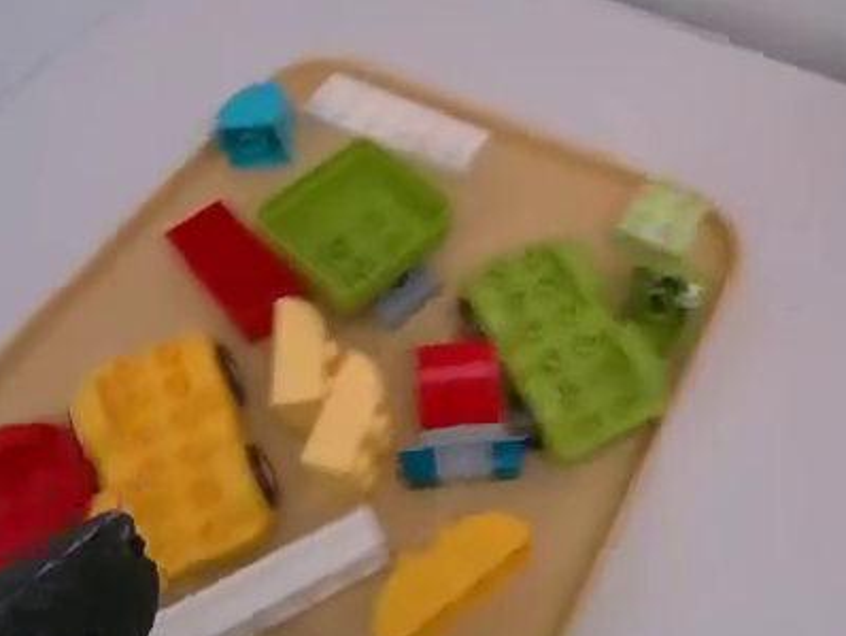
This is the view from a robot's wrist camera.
If you number the objects in this photo along a horizontal line so that the yellow curved brick seen at (447, 579) gets a larger number than the white bar, do you start counting from the left or right? left
Which one, the yellow curved brick seen at (447, 579) or the white bar, is not the leftmost of the two? the yellow curved brick
To set a sponge in the same half of the image as the green wheeled plate seen at (566, 347), should the robot put it in the left or right half? right
